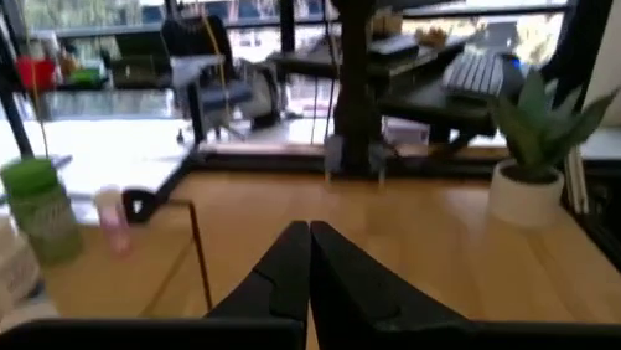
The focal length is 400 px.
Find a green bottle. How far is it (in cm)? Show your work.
Location: (39, 200)
Edge pixels: (24, 161), (59, 262)
Apparent size = √((59 − 24)² + (262 − 161)²) = 107 px
True size ≈ 10.0 cm
Distance from the camera = focal length × true size / apparent size = 400 × 10.0 / 107 = 37.4 cm
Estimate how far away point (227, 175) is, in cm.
88.3
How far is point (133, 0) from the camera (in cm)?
299.0
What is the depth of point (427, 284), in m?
0.526
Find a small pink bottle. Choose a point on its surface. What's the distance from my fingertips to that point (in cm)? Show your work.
Where the fingertips would meet: at (309, 243), depth ≈ 11.0 cm
Small pink bottle: at (108, 199), depth ≈ 36.7 cm
Forward = object depth − fingertip depth = 36.7 − 11.0 = 25.7 cm
Right of the fingertips ≈ -16.0 cm
Down from the fingertips ≈ 0.5 cm
Straight-line distance = √(forward² + right² + down²) = √(25.7² + (-16.0)² + 0.5²) = 30.3 cm
